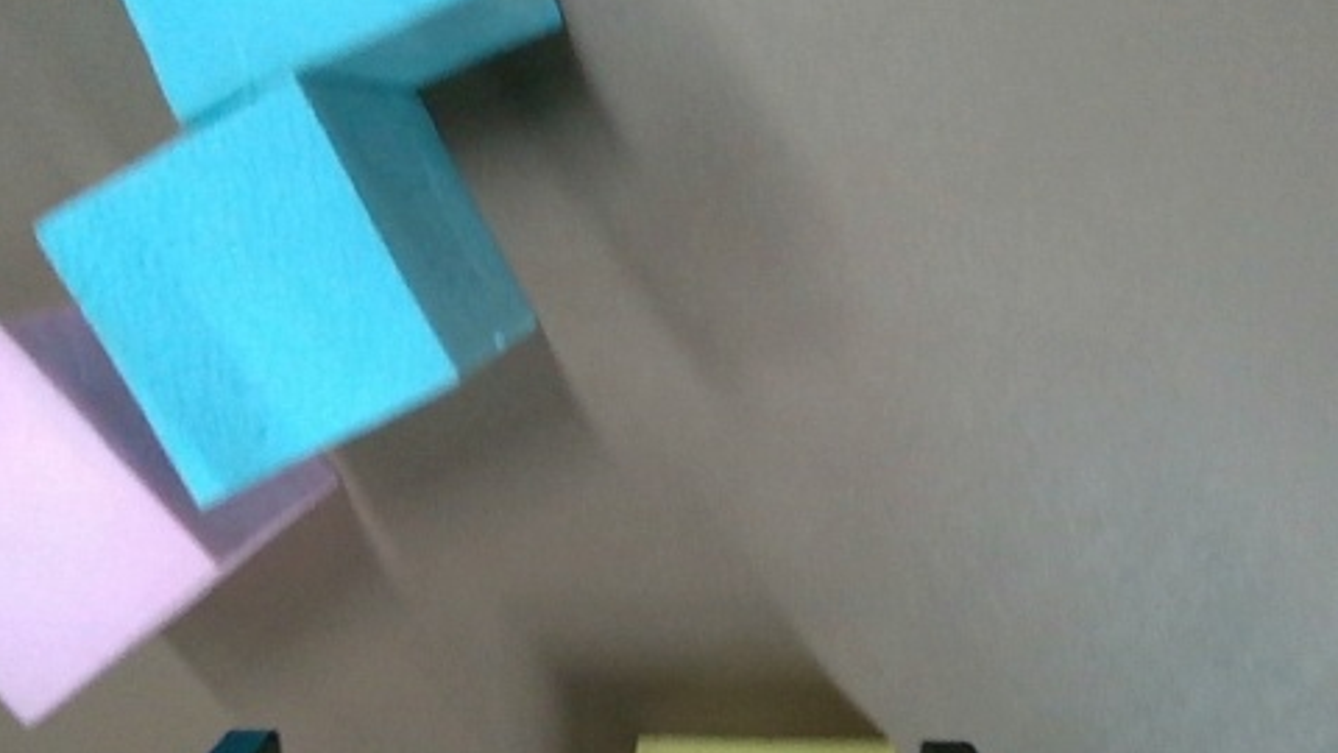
If you index the photo as a matrix with rows counted from the top, does the cyan block seen at [291, 277] sit in an earlier row than the pink block seen at [20, 503]?
yes

If the arm is centered on the cyan block seen at [291, 277] and needs to be centered on the pink block seen at [20, 503], does it move right or left in the camera view?
left

Going to the pink block seen at [20, 503] after the cyan block seen at [291, 277], would the gripper head right or left?
left

